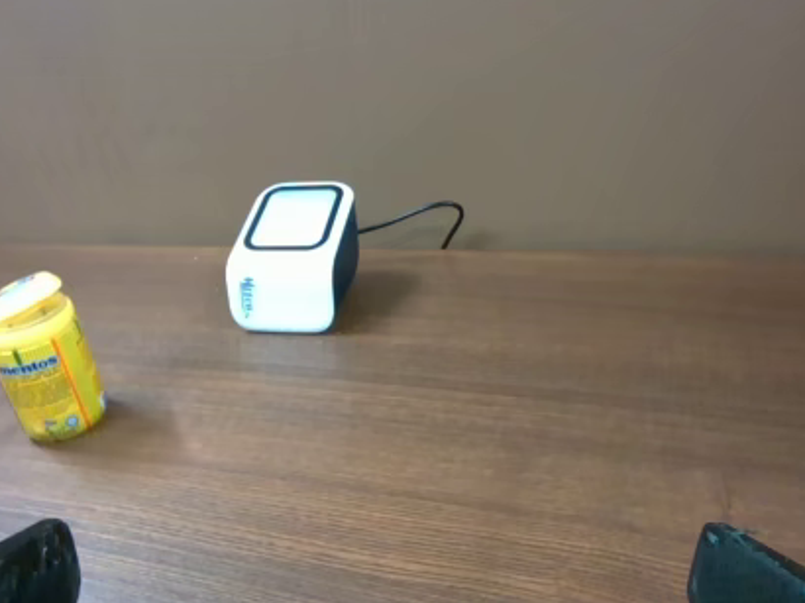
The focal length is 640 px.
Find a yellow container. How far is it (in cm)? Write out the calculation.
Position in the image: (26, 323)
Endpoints: (8, 287), (80, 431)
Size in pixels = √((80 − 8)² + (431 − 287)²) = 161 px
True size ≈ 10.2 cm
Depth = focal length × true size / size in pixels = 640 × 10.2 / 161 = 40.5 cm
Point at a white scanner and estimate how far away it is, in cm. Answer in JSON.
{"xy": [297, 248], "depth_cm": 50.6}
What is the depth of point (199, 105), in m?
0.65
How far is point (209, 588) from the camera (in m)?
0.30
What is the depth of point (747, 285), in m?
0.52
